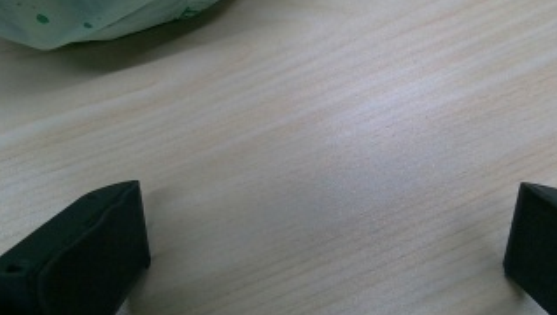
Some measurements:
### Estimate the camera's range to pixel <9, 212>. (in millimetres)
Around 106 millimetres.

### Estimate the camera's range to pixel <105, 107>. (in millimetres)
Around 122 millimetres.

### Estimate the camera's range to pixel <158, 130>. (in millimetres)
Around 118 millimetres.

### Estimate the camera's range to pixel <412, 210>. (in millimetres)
Around 103 millimetres.

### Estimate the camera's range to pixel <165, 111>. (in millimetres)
Around 121 millimetres.

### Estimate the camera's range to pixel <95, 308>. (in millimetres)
Around 67 millimetres.

